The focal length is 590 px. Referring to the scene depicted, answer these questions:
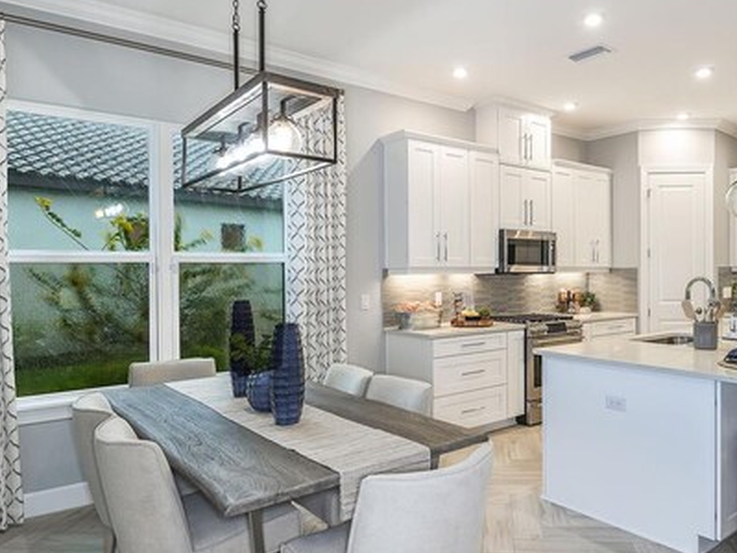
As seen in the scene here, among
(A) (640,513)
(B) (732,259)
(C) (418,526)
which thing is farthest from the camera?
(B) (732,259)

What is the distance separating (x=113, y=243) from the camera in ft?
13.2

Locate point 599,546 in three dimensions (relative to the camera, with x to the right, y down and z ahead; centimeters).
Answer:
(115, 134, 282)

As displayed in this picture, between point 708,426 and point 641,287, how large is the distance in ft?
12.1

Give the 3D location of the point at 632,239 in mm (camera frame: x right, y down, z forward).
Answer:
(2823, -395, 6043)

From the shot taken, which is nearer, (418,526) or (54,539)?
(418,526)

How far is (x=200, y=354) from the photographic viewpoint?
4.30 metres

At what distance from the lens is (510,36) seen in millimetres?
3888

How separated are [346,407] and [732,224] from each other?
5.38m

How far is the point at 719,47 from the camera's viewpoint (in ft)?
12.8

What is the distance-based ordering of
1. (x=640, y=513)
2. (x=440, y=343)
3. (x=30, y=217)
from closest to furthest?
(x=640, y=513) < (x=30, y=217) < (x=440, y=343)

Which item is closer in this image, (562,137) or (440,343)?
(440,343)

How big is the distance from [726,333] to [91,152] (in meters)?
4.20

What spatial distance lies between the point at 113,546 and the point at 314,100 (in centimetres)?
216

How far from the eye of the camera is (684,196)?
5830 mm

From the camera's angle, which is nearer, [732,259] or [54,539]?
[54,539]

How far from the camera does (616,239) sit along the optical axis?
20.4 feet

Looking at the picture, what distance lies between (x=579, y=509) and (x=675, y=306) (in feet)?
11.4

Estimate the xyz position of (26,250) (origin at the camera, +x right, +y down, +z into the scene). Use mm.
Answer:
(-1952, -149, 3755)

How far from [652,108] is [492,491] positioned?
13.0ft

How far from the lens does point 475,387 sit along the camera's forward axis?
15.7 ft

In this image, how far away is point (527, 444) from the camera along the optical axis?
459 centimetres

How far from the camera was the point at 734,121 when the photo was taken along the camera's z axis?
580 centimetres
